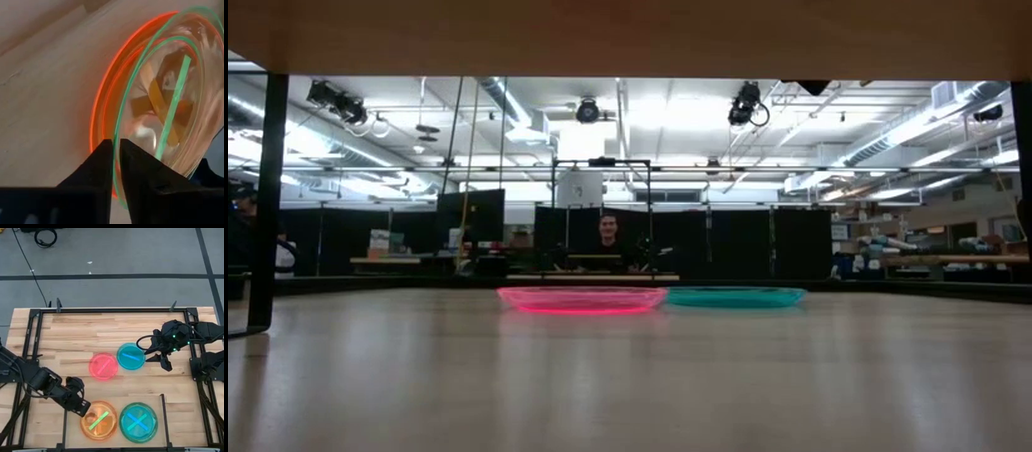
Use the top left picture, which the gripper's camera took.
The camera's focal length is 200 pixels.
Is the green plate @ x=172, y=93 left or right of the robot hand? Tell me briefly. I'm going with right.
What's the approach-axis offset to the green plate @ x=172, y=93 from the fingertips? Tell me briefly. I'd say 0.067 m.
Using the camera on my hand, how far up or down is the green plate @ x=172, y=93 from where I point? Tell me briefly. Target offset 0.014 m up.
